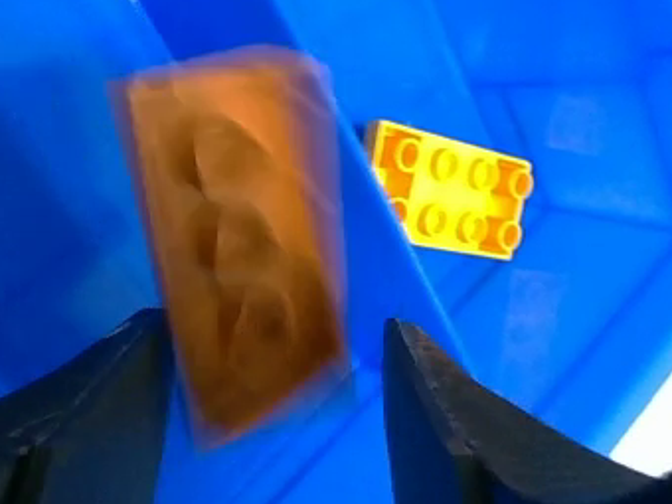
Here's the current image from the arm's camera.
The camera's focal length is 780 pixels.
Which side of the yellow lego near (455,194), right or left from the camera's view, can a gripper come in from sideways with no risk of bumping the brown lego near (232,135)?

Right

Is the brown lego near (232,135) the wrong answer to 'which is more to the right in this image, the brown lego near (232,135) or the yellow lego near (455,194)?'

Yes

